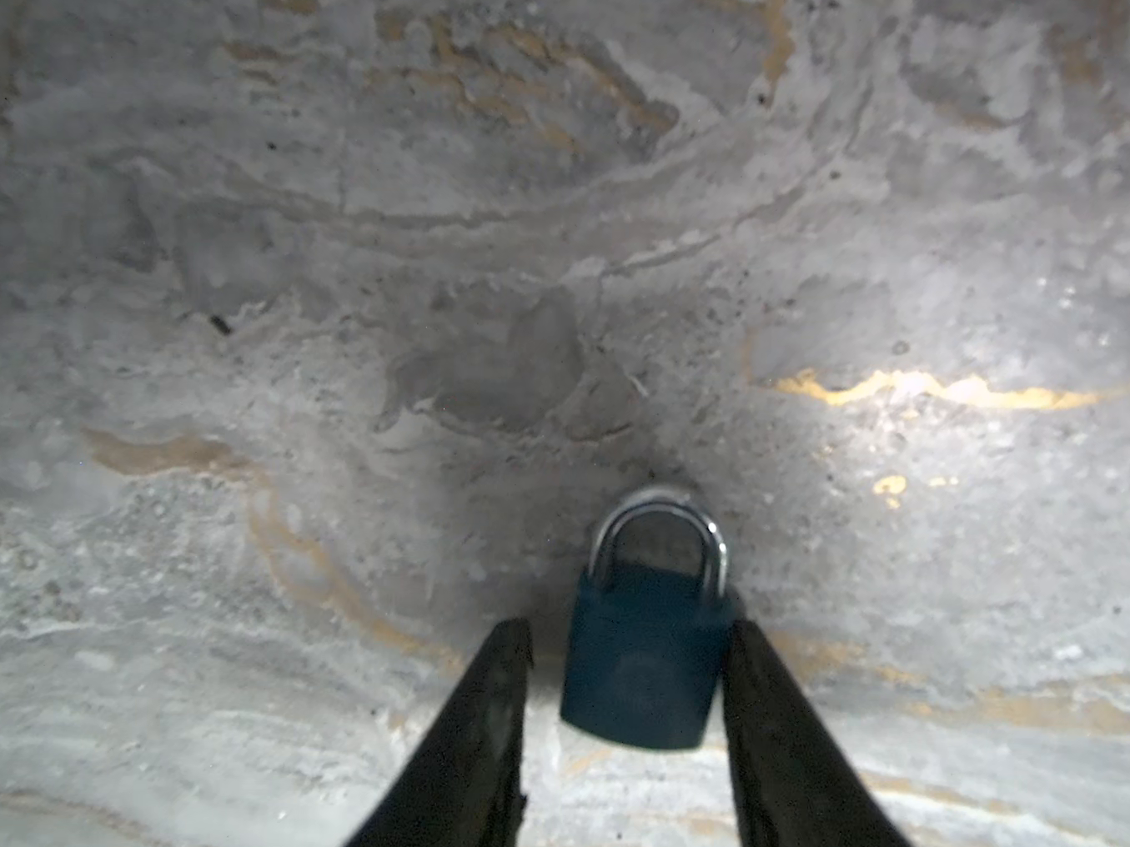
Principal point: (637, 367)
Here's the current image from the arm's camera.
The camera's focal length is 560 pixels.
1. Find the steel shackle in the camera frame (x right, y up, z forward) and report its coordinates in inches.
(0.2, -0.9, 3.5)
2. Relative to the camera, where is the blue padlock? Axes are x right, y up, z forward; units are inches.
(0.1, -1.7, 3.4)
